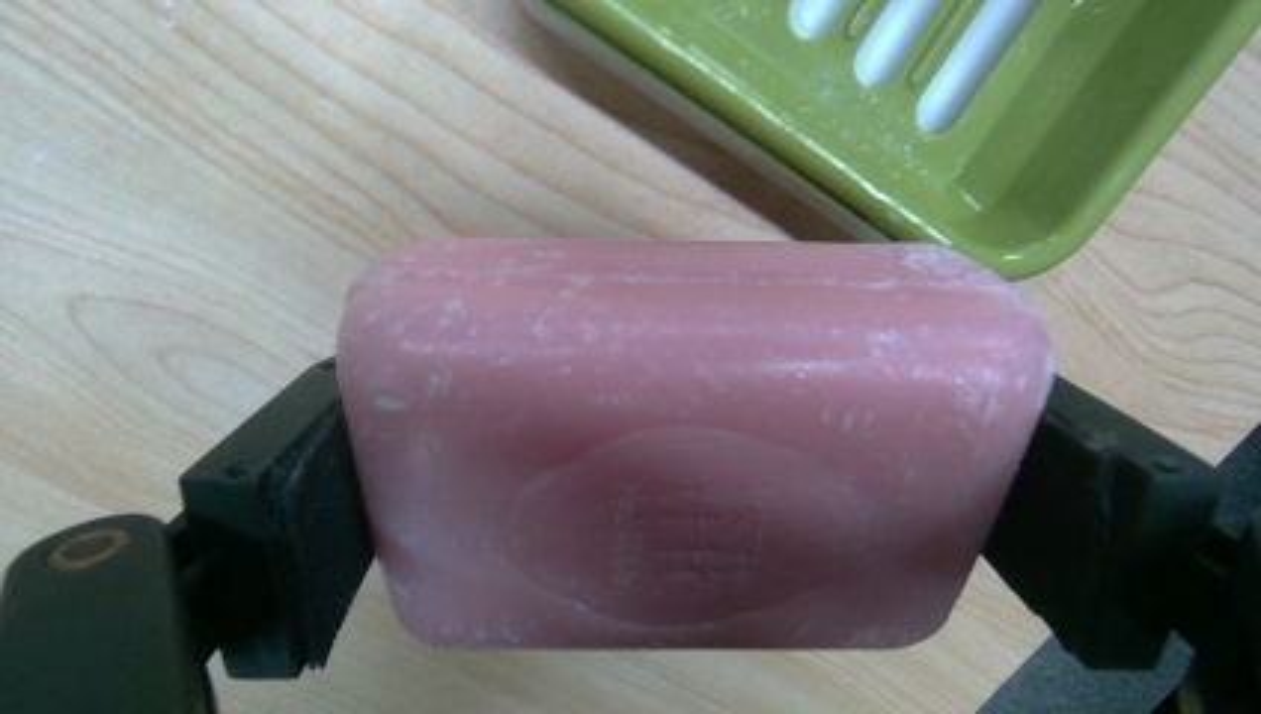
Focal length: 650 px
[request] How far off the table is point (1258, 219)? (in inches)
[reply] 0.0 inches
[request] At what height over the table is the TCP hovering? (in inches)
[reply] 1.9 inches
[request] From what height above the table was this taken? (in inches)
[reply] 6.0 inches
